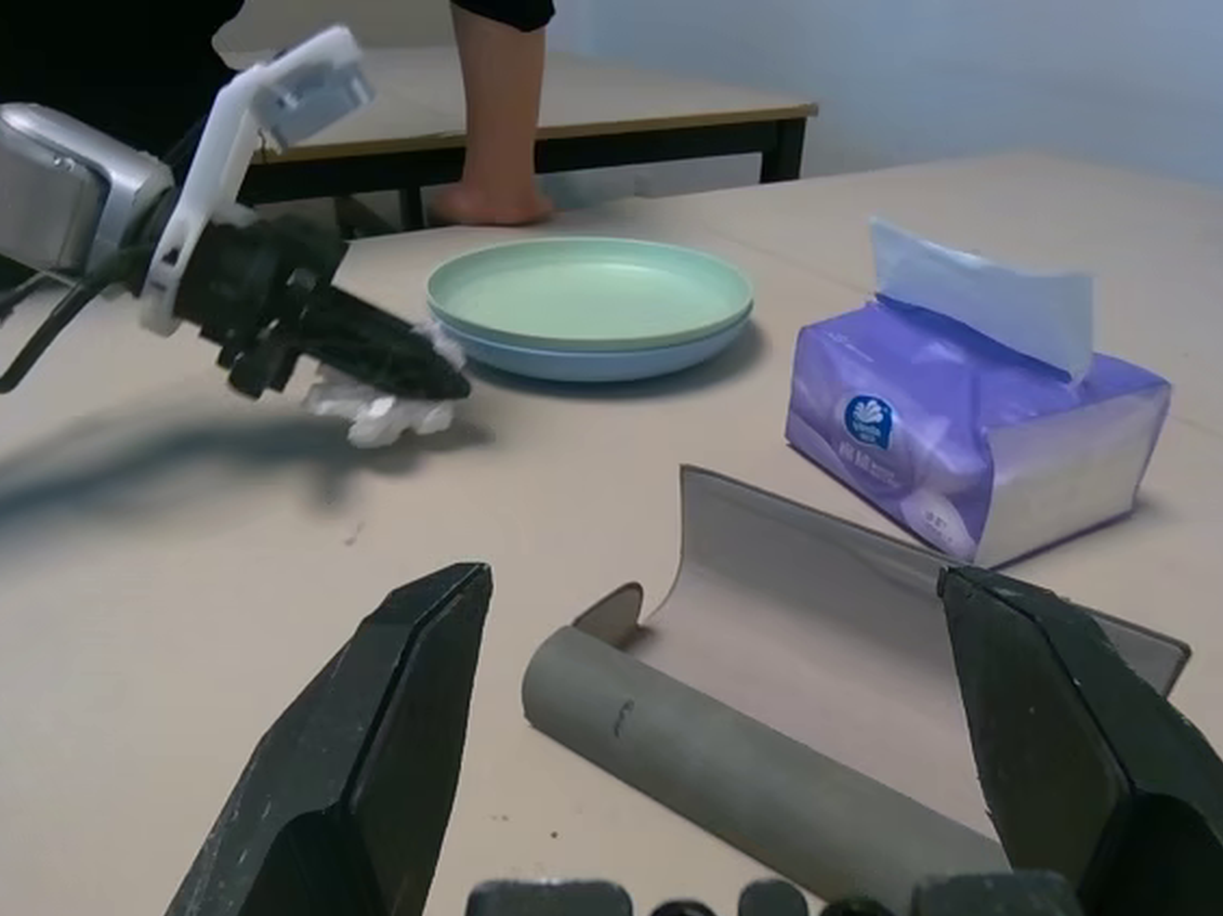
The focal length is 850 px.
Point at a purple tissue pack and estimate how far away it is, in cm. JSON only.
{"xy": [996, 453], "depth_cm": 29.7}
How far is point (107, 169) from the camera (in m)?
0.30
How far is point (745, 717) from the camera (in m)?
0.22
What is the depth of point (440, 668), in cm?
10.3
